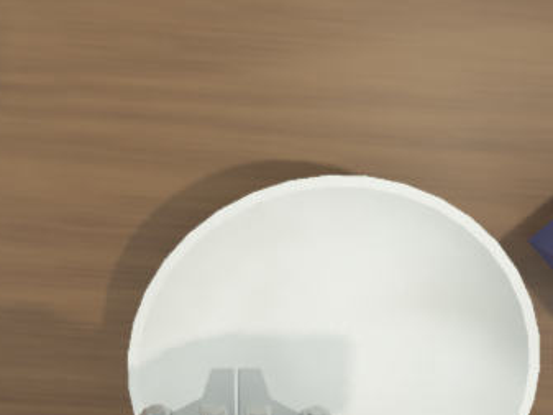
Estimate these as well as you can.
(1) Could you check if pixel (255,10) is closer to the camera than 100 mm?
Solution: No.
(2) Now find how far pixel (292,136) is from the bowl @ (350,335). In mm, please.
Solution: 72 mm.
(3) How far does the bowl @ (350,335) lie from the point of view of this shot (mm)?
Solution: 201 mm.
(4) Camera distance of pixel (99,292) (mm)?
Solution: 195 mm.
(5) Range to pixel (386,18) (mm)?
Solution: 181 mm.
(6) how far between pixel (99,292) and pixel (332,205)
In mm, please.
Solution: 88 mm.
(7) Can you tell how far pixel (292,136) is from the camera (mm)?
Solution: 187 mm.
